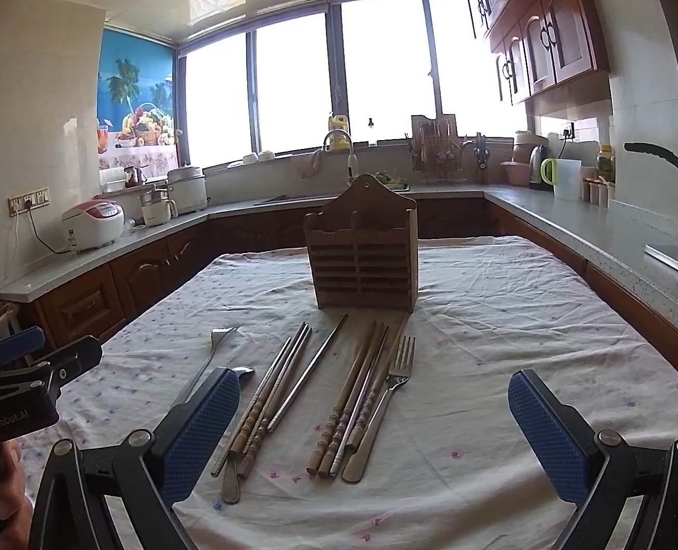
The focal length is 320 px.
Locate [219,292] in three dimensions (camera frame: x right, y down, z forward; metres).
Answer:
(-0.232, 0.034, 0.591)

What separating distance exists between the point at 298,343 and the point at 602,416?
13.29 inches

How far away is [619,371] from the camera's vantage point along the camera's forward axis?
0.729 ft

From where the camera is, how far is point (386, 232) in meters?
0.41

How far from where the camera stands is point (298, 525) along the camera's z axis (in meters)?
0.16

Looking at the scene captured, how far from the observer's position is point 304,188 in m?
2.05

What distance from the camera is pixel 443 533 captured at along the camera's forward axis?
0.452ft

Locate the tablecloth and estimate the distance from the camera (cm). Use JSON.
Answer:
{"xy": [496, 315], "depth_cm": 38.1}

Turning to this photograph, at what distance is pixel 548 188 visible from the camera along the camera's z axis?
1272mm

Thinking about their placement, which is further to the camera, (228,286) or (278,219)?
(278,219)

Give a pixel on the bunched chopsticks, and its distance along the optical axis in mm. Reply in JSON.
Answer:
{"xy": [351, 404], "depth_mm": 269}

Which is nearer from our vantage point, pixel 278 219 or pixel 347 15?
pixel 278 219

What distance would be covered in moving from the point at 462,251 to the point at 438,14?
6.809ft

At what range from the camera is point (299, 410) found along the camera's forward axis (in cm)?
27.4

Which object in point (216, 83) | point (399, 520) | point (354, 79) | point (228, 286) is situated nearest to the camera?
point (399, 520)

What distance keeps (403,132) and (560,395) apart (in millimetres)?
2060

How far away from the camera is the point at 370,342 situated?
1.214 feet

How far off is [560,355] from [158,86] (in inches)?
110.67

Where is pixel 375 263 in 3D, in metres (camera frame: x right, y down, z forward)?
(0.048, -0.016, 0.425)

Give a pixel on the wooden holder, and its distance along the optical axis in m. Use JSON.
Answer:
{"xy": [364, 258], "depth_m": 0.428}
